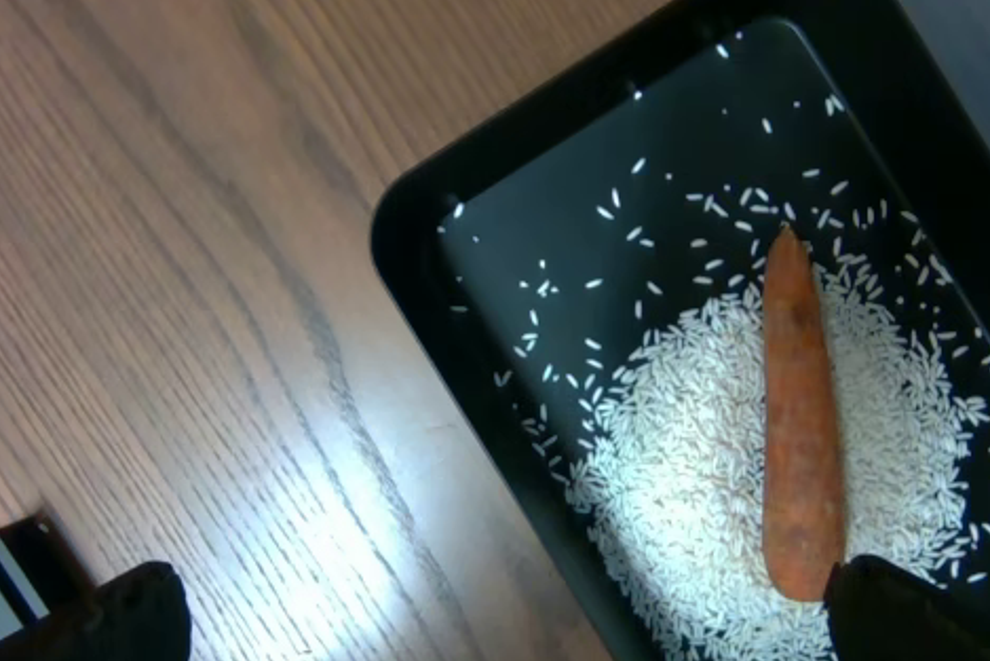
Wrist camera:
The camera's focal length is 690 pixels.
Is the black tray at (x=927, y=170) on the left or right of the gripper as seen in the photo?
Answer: right
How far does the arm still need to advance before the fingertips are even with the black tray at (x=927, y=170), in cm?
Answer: 17.2
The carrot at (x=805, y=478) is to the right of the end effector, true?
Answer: Yes.
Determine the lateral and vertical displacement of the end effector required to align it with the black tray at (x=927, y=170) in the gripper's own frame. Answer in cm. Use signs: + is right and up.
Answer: 14.9, 2.5
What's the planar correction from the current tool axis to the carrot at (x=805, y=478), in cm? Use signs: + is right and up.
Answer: 10.3, -6.8
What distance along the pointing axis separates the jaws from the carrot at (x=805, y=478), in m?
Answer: 0.120
